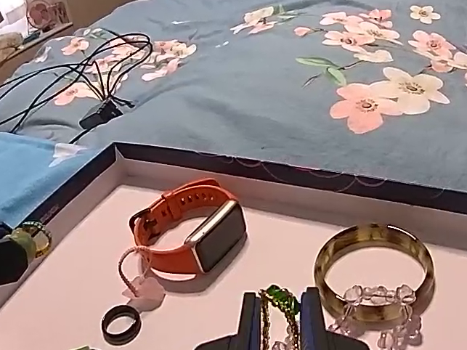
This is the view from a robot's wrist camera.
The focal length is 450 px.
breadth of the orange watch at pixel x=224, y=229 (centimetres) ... 6.1
